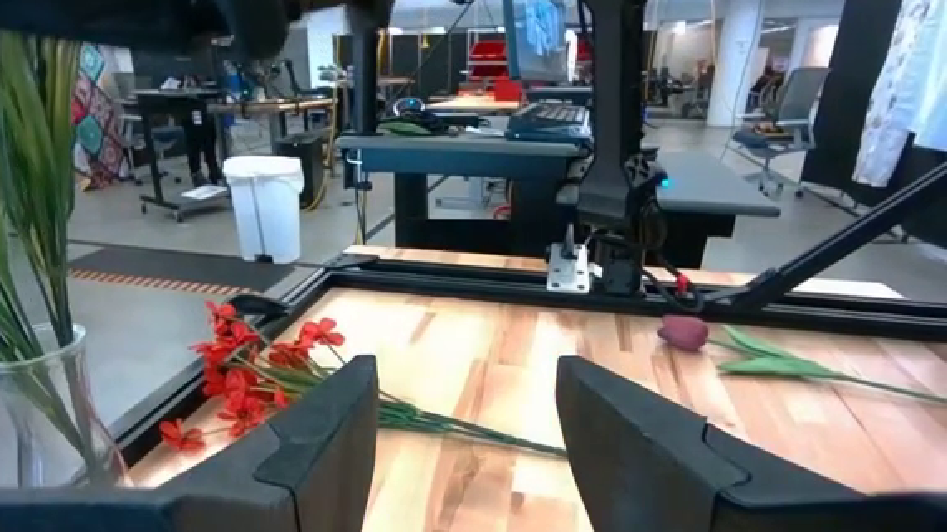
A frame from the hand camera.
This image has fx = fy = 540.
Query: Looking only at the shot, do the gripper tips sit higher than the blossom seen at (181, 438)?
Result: Yes.
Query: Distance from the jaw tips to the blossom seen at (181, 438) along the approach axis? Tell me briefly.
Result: It's 245 mm.
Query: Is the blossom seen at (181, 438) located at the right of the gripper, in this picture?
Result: no
